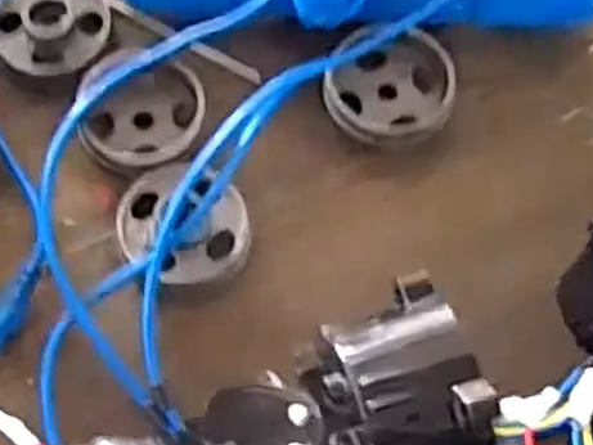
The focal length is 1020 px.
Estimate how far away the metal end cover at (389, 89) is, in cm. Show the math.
Edges: (334, 125), (454, 64)
True span ≈ 9.6 cm
Span in the image = √((454 - 334)² + (125 - 64)²) = 135 px
Distance = focal length · true span / span in the image = 1020 · 9.6 / 135 = 72.5 cm
